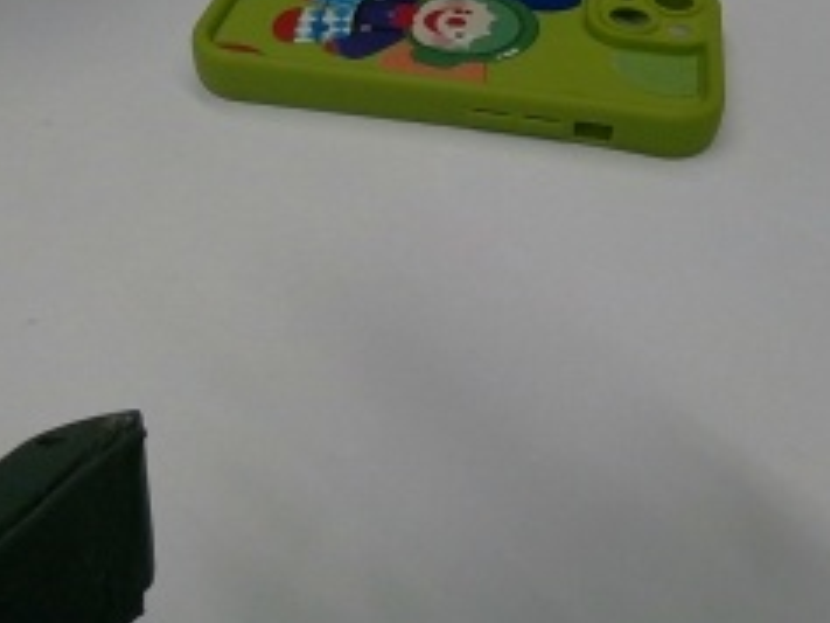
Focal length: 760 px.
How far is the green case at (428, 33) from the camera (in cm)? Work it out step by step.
Actual span ≈ 14.9 cm
Edge pixels: (212, 5), (722, 73)
Span in the image = √((722 − 212)² + (73 − 5)²) = 515 px
Depth = focal length × actual span ÷ span in the image = 760 × 14.9 ÷ 515 = 22.0 cm
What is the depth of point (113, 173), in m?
0.204
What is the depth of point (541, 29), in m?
0.225
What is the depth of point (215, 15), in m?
0.222
